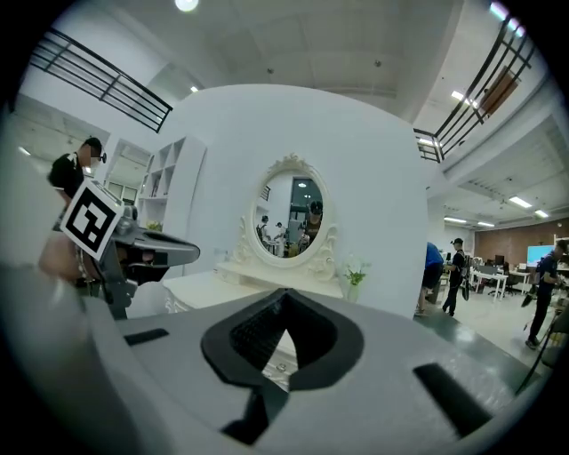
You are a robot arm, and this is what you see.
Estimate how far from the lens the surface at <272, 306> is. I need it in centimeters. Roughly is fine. about 8 cm
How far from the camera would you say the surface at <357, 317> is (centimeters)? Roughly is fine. about 6 cm
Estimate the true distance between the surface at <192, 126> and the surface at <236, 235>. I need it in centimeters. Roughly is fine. about 174 cm
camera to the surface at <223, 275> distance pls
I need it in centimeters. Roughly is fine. about 75 cm
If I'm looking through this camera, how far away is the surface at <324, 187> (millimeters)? about 763 mm
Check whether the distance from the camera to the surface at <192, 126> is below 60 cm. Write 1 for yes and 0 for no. 0
